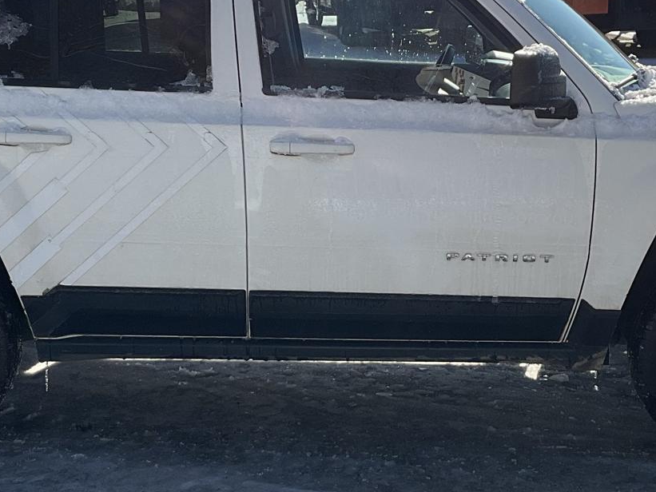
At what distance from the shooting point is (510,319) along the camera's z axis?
4.78 metres

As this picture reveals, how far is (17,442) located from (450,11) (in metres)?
2.41

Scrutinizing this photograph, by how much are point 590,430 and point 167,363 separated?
2.06 m

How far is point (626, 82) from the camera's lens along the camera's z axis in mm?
4943

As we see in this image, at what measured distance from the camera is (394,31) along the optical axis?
4750mm

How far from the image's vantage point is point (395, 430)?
5.23 m

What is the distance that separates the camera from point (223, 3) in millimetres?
4744

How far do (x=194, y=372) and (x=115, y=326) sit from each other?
1137 mm

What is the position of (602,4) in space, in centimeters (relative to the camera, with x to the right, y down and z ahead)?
(402, -354, 1856)

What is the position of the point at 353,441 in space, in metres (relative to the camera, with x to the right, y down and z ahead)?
(0.10, 0.79, 5.11)

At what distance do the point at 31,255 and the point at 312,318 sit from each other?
1093 millimetres

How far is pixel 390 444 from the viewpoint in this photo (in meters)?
5.07

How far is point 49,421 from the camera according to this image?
5348 millimetres

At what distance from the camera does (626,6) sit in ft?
61.5

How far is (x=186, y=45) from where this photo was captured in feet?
15.6

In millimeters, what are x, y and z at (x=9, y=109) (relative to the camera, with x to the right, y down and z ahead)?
(-1194, -514, 4758)

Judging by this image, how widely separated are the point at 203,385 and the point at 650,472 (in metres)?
2.05

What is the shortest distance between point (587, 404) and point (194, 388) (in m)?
1.74
